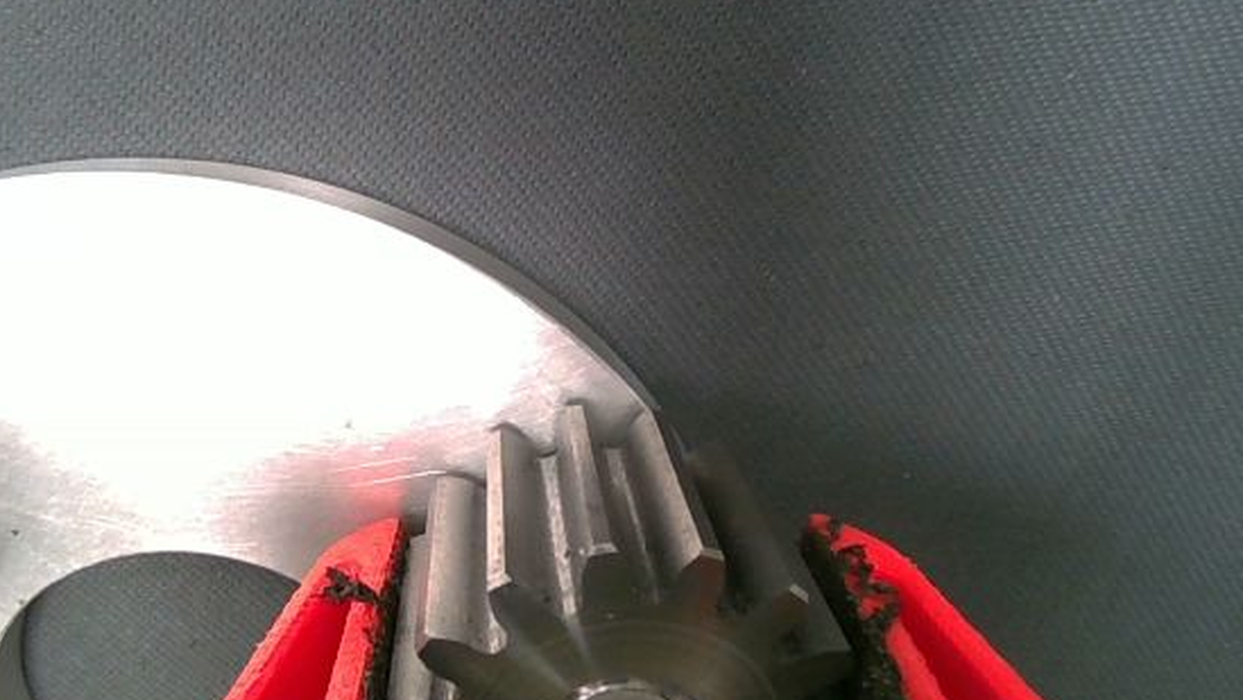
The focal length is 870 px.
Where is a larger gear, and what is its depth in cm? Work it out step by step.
Location: (616, 655)
Edges: (397, 641), (845, 641)
Span in the image = 845 − 397 = 448 px
True span ≈ 4.0 cm
Distance from the camera = focal length × true span / span in the image = 870 × 4.0 / 448 = 7.8 cm
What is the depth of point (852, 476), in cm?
10.7
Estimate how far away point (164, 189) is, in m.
0.084
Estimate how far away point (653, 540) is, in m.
0.077
